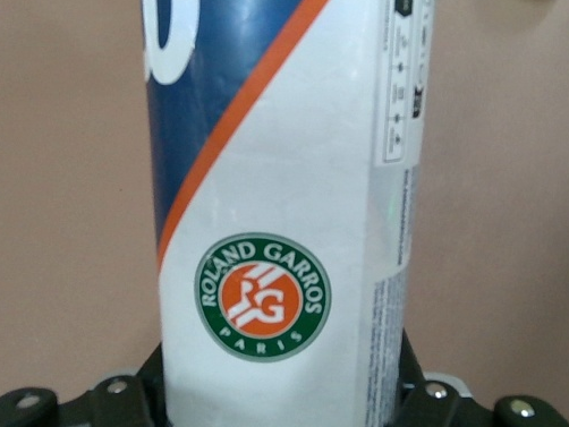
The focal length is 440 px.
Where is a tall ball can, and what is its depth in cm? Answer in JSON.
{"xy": [288, 27], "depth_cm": 7.7}
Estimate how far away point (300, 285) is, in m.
0.091
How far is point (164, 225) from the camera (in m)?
0.094
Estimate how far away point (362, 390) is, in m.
0.102
